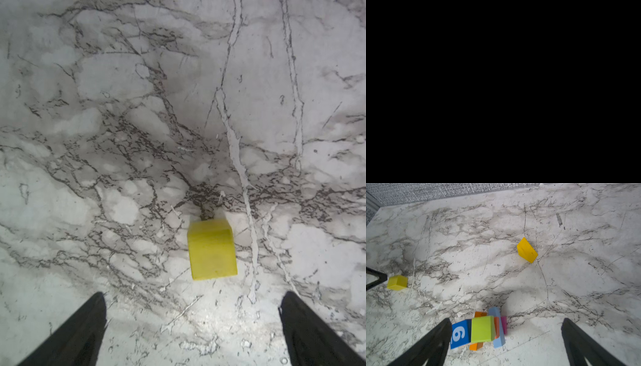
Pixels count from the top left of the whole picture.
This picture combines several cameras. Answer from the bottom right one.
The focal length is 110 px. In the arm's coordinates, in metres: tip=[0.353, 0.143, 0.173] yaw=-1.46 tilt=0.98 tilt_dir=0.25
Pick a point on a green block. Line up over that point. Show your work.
Green block: pixel (481, 329)
Spot straight below the gripper: (522, 325)
Error right in the image ≈ -0.050 m
Error up in the image ≈ -0.004 m
Image right, in the arm's axes = (cos(yaw), sin(yaw)) = (cos(-1.46), sin(-1.46)) = (0.111, -0.994)
Image up, in the arm's axes = (-sin(yaw), cos(yaw)) = (0.994, 0.111)
Move = error right × image right + error up × image up = -0.050 × (0.111, -0.994) + (-0.004) × (0.994, 0.111) = (-0.010, 0.049) m
Target = tip + move = (0.353, 0.143) + (-0.010, 0.049) = (0.343, 0.192) m
Distance to move = √((-0.010)² + 0.049²) = 0.050 m
Lined up to begin with (within 0.02 m)? 0.050 ≥ 0.02, so no
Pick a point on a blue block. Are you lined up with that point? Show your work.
Blue block: pixel (459, 334)
Spot straight below the gripper: (522, 325)
Error right in the image ≈ -0.085 m
Error up in the image ≈ -0.010 m
Image right, in the arm's axes = (cos(yaw), sin(yaw)) = (cos(-1.46), sin(-1.46)) = (0.111, -0.994)
Image up, in the arm's axes = (-sin(yaw), cos(yaw)) = (0.994, 0.111)
Move = error right × image right + error up × image up = -0.085 × (0.111, -0.994) + (-0.010) × (0.994, 0.111) = (-0.019, 0.083) m
Target = tip + move = (0.353, 0.143) + (-0.019, 0.083) = (0.334, 0.226) m
Distance to move = √((-0.019)² + 0.083²) = 0.085 m
Lined up (within 0.02 m)? 0.085 ≥ 0.02, so no
